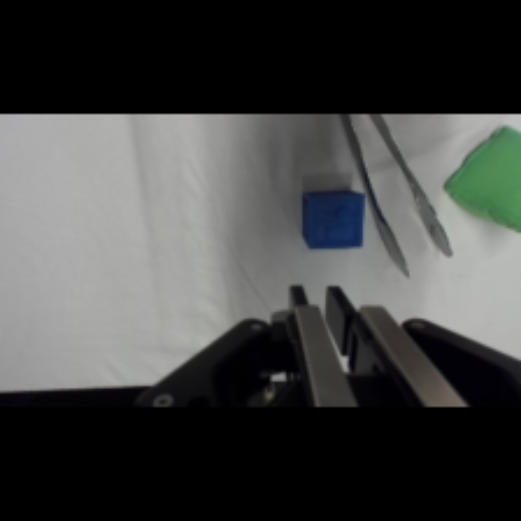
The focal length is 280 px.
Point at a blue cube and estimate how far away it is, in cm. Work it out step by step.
Location: (331, 219)
Endpoints: (305, 219), (364, 219)
Apparent size = 364 − 305 = 59 px
Actual size ≈ 6.1 cm
Distance = focal length × actual size / apparent size = 280 × 6.1 / 59 = 28.9 cm
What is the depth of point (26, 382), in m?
0.417
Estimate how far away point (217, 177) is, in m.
0.328
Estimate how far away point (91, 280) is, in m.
0.368
